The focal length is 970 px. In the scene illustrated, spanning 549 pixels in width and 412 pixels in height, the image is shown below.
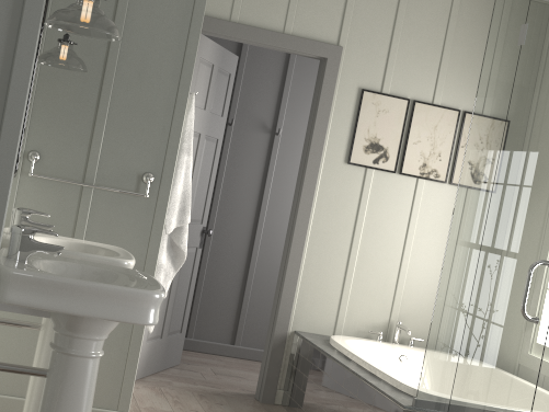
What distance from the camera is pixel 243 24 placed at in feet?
18.6

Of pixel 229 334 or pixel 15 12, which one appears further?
pixel 229 334

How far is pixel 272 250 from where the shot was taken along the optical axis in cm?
719

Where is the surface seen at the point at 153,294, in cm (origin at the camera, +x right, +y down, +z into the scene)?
(-38, 28, 301)

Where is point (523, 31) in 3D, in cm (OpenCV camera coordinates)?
(99, -70, 397)

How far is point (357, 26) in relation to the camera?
5873 millimetres

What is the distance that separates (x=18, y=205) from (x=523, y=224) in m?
2.24

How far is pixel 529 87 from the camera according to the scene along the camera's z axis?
3852mm

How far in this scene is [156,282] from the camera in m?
3.27

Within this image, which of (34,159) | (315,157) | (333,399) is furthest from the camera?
(315,157)

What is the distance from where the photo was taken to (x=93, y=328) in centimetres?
312

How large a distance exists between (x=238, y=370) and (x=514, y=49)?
343 centimetres

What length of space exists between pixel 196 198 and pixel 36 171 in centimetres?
185

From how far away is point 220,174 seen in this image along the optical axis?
7036mm

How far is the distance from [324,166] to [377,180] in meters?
0.35

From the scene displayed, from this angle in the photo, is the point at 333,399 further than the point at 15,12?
Yes

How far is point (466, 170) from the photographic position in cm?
424

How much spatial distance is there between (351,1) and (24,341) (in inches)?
111

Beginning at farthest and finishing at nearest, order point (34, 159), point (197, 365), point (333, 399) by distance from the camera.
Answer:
point (197, 365), point (333, 399), point (34, 159)

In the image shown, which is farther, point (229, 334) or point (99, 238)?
point (229, 334)

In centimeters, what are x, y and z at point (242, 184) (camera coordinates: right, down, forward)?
(-24, -16, 710)

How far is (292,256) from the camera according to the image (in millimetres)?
5843

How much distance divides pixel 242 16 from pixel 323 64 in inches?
22.4
